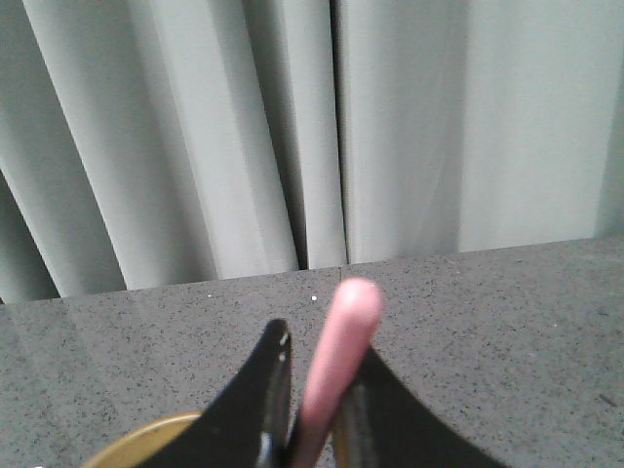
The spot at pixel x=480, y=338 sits 371 mm from the camera.
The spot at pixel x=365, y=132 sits 430 mm from the camera.
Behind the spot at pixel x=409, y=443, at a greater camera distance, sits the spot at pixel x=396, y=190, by 399 mm.
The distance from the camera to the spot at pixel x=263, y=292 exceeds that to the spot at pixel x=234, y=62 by 67 mm.
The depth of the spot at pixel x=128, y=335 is 443 mm.
